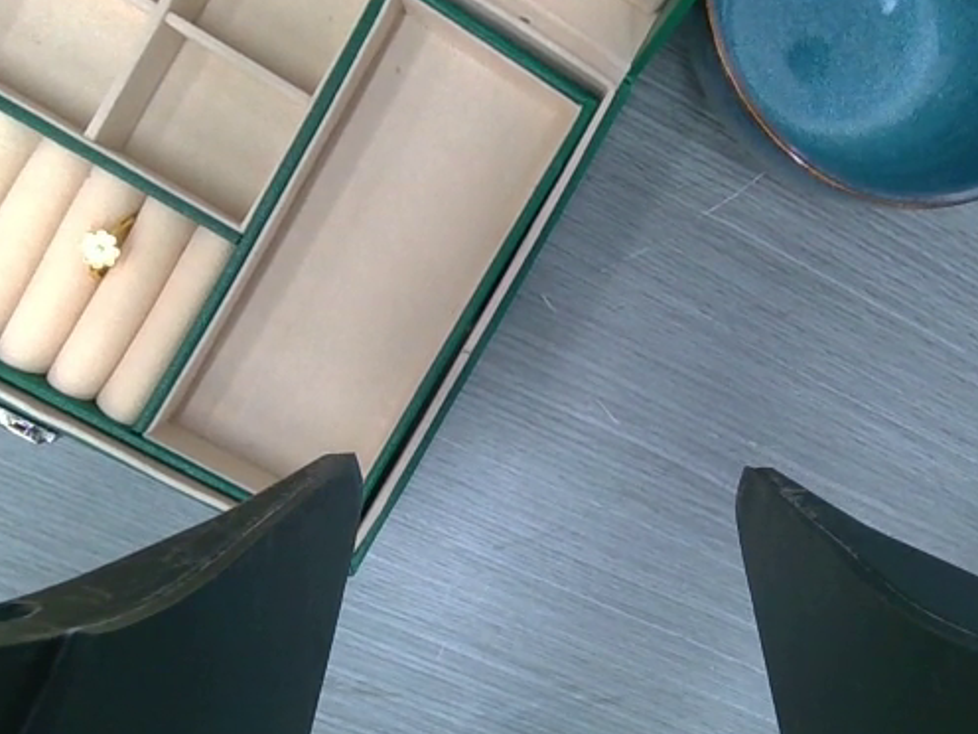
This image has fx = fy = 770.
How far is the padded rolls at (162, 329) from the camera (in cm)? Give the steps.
True size ~ 6.1 cm
Endpoints: (111, 417), (218, 235)
Size in the image = sqrt((218 - 111)**2 + (417 - 235)**2) = 211 px
Depth = focal length * true size / size in the image = 770 * 6.1 / 211 = 22.3 cm
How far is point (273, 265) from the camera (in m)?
0.235
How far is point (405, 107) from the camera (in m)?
0.235
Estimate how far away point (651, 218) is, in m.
0.289
